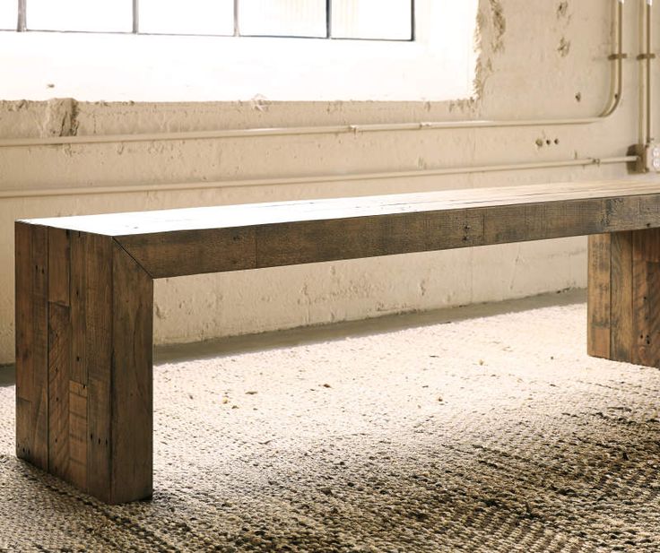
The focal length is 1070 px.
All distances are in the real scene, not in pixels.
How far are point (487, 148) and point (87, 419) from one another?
8.42 feet

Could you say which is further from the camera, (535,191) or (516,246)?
(516,246)

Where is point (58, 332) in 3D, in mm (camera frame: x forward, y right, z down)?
(2070, -525, 108)

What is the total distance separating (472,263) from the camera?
4207 millimetres

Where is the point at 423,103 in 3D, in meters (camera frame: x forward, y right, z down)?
(4.02, 0.35, -0.65)

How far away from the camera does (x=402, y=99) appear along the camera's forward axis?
4.03 metres

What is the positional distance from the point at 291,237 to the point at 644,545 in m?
0.85

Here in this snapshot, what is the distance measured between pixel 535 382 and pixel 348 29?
183 cm

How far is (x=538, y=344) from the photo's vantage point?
11.2 feet

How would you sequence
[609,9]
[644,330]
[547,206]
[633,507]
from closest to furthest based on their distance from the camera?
[633,507] < [547,206] < [644,330] < [609,9]

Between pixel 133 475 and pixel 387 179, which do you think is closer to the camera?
pixel 133 475

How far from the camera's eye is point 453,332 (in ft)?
11.8

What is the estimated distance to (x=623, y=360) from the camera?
312 centimetres

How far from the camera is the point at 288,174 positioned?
3730 mm

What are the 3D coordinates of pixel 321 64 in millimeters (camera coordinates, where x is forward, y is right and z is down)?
(3990, -32, -792)

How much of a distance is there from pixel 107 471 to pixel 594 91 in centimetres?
314

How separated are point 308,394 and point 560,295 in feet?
6.35

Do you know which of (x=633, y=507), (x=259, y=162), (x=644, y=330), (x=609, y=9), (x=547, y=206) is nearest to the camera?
(x=633, y=507)

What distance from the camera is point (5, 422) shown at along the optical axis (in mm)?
2557

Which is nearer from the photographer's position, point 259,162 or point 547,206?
point 547,206

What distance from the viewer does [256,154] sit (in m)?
3.65

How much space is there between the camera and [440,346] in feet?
11.1

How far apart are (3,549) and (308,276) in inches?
85.1
